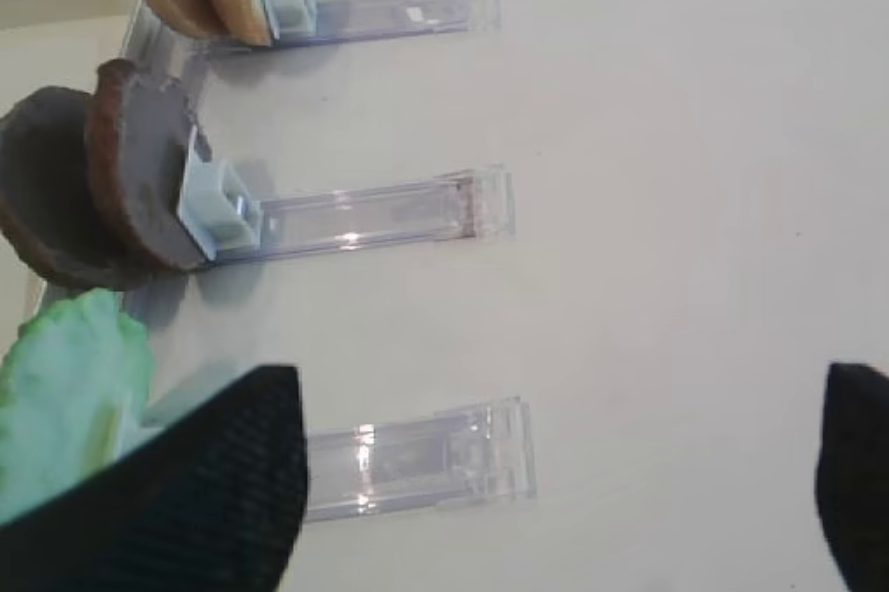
How far across, left or right, is the lettuce seen at (70,395) from the jaws?
Answer:
Roughly 156 mm to the left.
Estimate how much forward motion is left before the fingertips draw even with the lettuce seen at (70,395).
Answer:
Roughly 134 mm.
